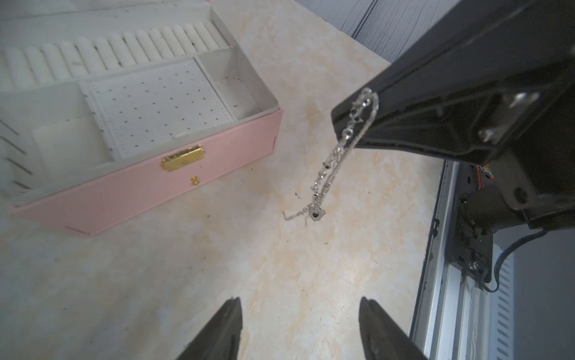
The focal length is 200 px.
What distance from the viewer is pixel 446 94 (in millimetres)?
71

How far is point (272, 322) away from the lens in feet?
0.702

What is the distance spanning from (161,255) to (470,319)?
400 millimetres

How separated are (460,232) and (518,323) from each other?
13.9 cm

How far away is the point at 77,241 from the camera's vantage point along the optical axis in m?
0.197

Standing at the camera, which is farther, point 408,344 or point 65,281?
point 65,281

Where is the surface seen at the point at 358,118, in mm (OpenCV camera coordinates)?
(29, -30, 91)

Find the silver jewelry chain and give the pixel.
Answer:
(334, 159)

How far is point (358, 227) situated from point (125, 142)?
274 millimetres

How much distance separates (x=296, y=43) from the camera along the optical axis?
39.6cm

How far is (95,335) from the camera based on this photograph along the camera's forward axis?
0.177 m

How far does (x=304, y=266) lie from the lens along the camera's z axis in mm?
244

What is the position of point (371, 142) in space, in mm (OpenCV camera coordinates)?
(41, -23, 106)

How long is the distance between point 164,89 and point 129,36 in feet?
0.286

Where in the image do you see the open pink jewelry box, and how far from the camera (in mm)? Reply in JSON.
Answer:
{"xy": [130, 193], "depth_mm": 180}

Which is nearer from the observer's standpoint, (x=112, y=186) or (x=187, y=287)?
(x=112, y=186)

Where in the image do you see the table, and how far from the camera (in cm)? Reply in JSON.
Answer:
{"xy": [218, 280], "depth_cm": 21.5}

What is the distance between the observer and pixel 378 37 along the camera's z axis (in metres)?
0.506

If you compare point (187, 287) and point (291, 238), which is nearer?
point (187, 287)

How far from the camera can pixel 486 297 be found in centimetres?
29.0
